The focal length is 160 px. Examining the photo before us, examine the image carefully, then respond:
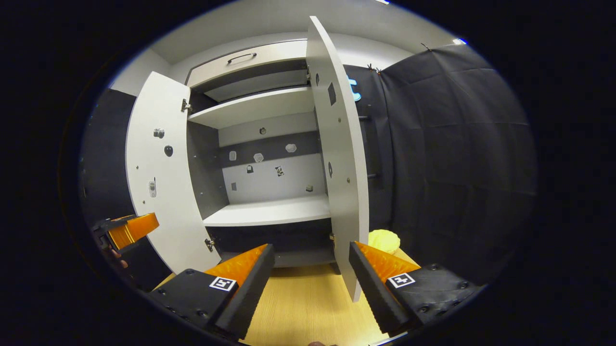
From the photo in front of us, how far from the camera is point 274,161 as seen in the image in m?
0.670

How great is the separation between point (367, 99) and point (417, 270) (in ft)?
3.497

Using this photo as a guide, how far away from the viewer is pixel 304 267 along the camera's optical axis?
1.844ft

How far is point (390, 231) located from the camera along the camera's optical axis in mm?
606

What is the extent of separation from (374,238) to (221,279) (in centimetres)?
66.0

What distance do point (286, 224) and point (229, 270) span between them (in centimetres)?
64.6

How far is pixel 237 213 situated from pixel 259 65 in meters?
0.627

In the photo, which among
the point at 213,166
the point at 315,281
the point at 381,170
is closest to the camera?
the point at 315,281

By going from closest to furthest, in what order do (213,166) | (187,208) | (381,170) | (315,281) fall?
(187,208)
(315,281)
(213,166)
(381,170)

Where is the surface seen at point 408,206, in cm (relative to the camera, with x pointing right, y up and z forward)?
(65.9, -22.1, 84.6)

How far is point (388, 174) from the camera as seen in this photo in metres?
0.910

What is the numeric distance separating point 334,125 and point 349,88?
83mm

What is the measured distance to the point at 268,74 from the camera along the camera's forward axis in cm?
47.0

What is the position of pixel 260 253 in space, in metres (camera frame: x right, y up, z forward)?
(-0.045, -0.080, 0.121)

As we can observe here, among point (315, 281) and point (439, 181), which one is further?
point (439, 181)

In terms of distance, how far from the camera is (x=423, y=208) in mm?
742

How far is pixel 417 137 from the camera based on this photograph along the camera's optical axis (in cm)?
73.5

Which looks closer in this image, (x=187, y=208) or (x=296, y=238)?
(x=187, y=208)

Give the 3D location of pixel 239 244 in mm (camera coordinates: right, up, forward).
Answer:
(-329, -362, 609)

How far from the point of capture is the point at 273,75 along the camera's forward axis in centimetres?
48.6

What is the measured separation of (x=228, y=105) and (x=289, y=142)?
32.7 centimetres

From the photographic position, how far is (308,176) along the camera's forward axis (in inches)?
26.95

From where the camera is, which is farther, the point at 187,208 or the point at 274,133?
the point at 274,133
